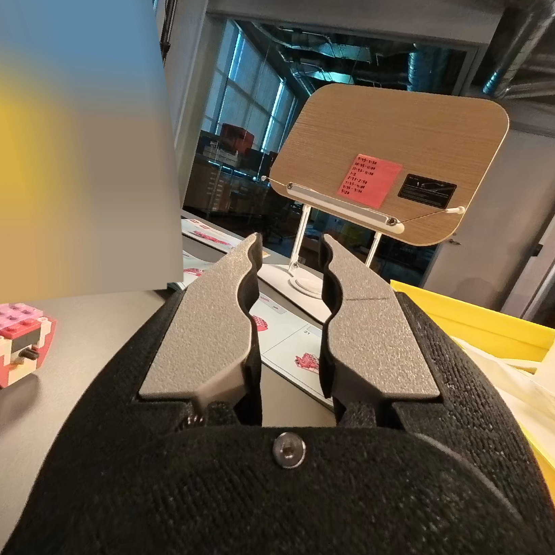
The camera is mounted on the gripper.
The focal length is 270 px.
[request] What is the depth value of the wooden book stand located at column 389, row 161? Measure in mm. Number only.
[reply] 417
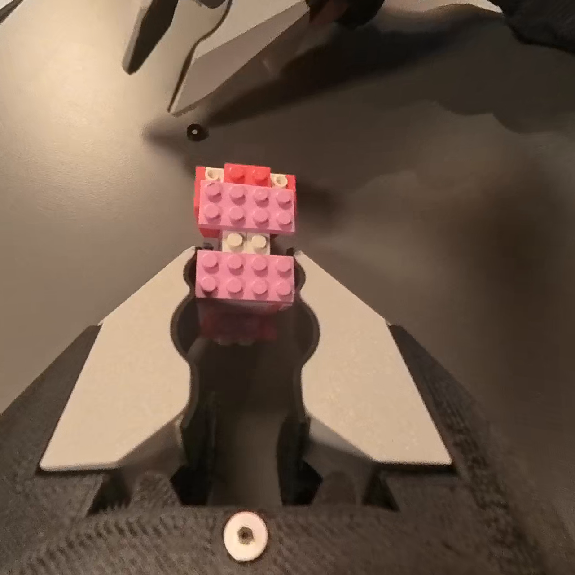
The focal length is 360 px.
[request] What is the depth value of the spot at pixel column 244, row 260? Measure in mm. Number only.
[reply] 117
